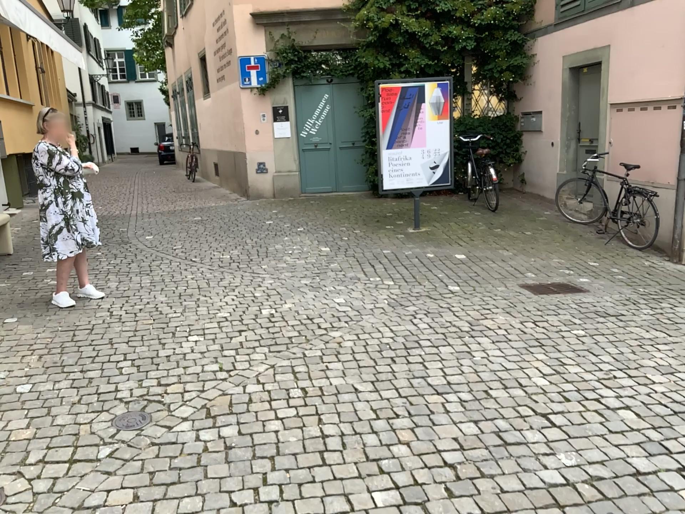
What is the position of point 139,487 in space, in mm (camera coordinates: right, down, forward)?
(-812, 945, 2352)

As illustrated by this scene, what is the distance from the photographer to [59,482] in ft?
7.83

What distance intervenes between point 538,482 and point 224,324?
261 cm

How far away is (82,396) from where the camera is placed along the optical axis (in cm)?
315

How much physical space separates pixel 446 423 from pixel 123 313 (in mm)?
2832

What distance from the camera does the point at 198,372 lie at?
3.48 meters

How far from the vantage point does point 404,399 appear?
123 inches

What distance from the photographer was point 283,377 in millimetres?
3406

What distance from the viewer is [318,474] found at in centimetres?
244

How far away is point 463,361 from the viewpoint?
3617 mm

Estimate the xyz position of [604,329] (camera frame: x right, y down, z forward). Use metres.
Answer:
(1.99, 0.53, 4.24)

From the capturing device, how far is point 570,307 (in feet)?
15.5

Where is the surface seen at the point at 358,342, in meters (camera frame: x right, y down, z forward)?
(0.15, 0.59, 3.95)

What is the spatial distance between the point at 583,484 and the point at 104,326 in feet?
11.0

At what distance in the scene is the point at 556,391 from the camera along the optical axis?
321 centimetres

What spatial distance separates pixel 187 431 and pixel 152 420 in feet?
0.76

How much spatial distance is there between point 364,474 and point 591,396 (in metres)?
1.49
